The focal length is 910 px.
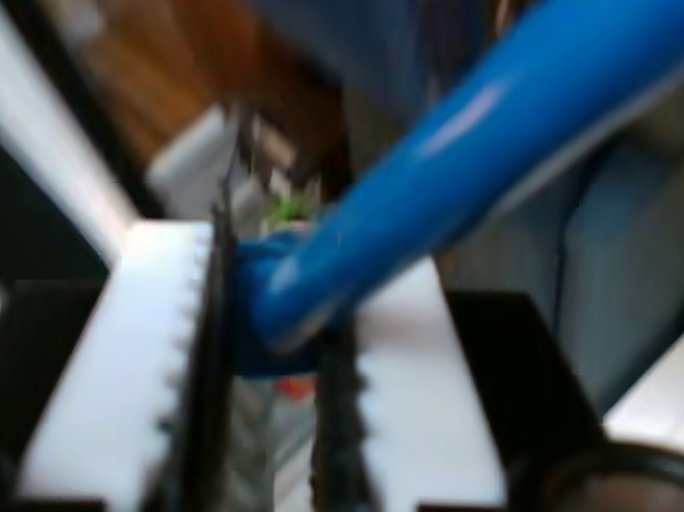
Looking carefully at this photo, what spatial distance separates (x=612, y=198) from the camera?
106.8cm

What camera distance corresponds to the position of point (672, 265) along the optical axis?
1268 millimetres

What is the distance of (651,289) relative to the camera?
4.165 ft

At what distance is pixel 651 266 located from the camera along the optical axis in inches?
47.92

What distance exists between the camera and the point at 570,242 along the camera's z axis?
44.81 inches

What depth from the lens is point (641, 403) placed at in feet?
4.35
